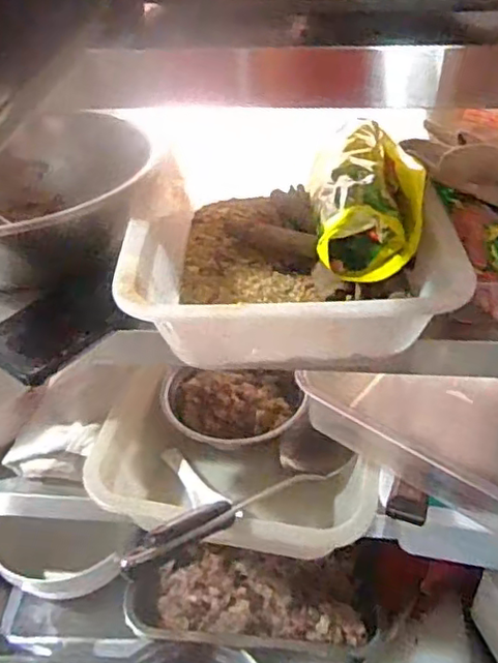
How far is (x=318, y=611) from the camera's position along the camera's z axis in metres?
0.749

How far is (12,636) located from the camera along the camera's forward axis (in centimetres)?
80.1

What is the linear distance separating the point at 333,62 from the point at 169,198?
394 millimetres

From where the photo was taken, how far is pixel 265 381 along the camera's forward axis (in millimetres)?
762

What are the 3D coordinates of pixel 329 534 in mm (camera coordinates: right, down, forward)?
(68, 170, 556)

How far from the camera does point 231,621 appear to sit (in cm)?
74.0

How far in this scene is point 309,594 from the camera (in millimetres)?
756

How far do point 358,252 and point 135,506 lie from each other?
33.2 centimetres

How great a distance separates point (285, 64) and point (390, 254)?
0.490m

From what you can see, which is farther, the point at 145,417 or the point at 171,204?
the point at 145,417

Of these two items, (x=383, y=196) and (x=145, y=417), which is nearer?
(x=383, y=196)

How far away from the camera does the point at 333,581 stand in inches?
29.87

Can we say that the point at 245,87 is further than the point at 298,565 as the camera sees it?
Yes

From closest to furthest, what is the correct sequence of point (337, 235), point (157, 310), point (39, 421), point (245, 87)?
1. point (157, 310)
2. point (337, 235)
3. point (39, 421)
4. point (245, 87)

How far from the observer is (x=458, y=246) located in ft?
1.507

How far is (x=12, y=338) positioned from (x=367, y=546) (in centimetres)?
47.9

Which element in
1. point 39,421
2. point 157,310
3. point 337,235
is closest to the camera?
point 157,310

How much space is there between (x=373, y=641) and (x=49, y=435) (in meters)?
0.413

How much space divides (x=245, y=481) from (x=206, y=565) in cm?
13.6

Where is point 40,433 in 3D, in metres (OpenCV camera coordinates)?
(-0.214, 0.104, 0.669)

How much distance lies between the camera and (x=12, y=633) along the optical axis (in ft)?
2.631

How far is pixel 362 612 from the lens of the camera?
2.438ft

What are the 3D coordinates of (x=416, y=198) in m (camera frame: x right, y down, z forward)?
(0.125, -0.100, 0.473)
